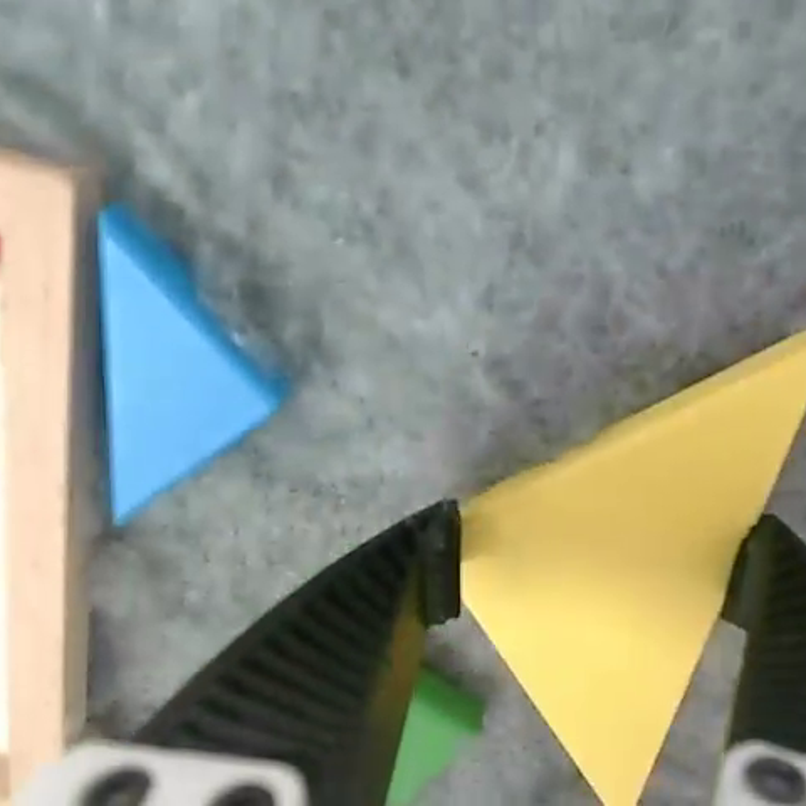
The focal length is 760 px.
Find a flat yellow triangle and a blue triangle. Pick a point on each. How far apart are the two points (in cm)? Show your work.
Flat yellow triangle: pixel (630, 573), depth ≈ 11.8 cm
Blue triangle: pixel (162, 378), depth ≈ 10.7 cm
Offset across the image ≈ 7.4 cm
Depth offset = 11.8 - 10.7 = 1.1 cm
Straight-line distance = √(offset across the image² + depth offset²) = √(7.4² + 1.1²) = 7.5 cm
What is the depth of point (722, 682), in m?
0.14
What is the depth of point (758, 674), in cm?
8.7
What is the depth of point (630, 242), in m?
0.11
